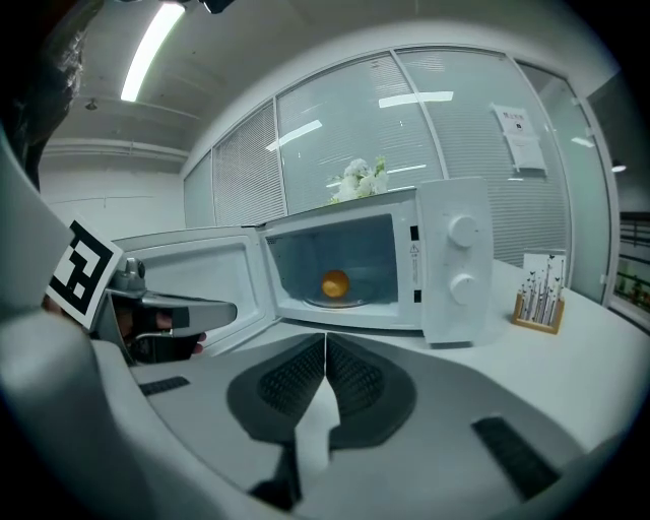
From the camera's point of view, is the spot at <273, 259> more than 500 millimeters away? No
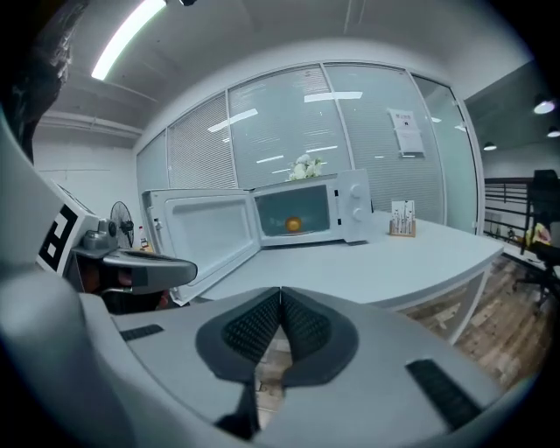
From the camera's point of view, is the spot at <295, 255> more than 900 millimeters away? No
